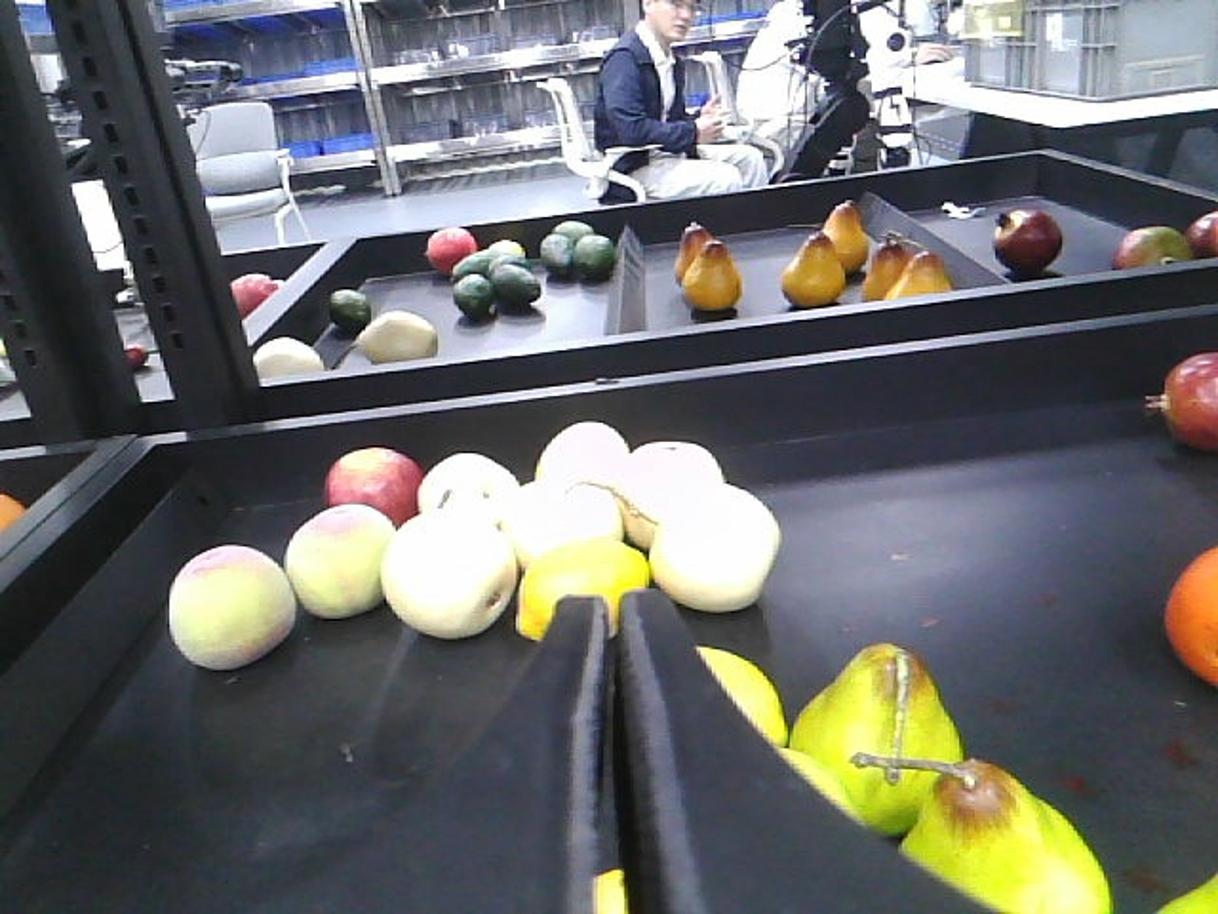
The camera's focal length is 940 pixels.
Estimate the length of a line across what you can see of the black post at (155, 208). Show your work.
True span ≈ 7.7 cm
Endpoints: (119, 220), (203, 194)
Span in pixels = √((203 − 119)² + (220 − 194)²) = 88 px
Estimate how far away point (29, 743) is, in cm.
55.1
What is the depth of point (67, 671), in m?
0.60
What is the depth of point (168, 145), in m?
0.79
